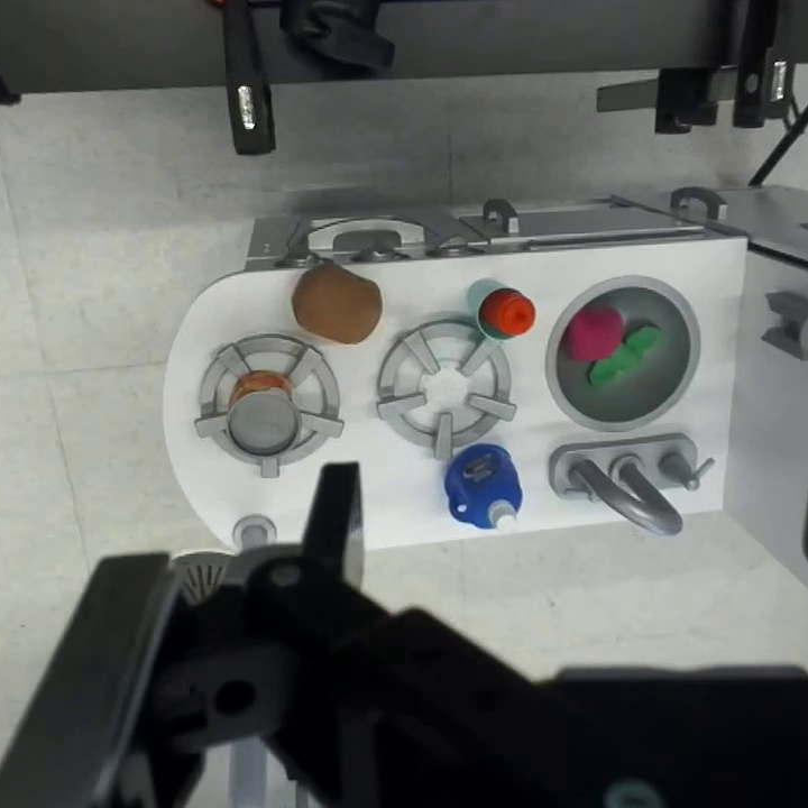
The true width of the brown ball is 8 centimeters.
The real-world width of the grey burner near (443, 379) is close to 13 centimeters.
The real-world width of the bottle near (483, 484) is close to 8 centimeters.
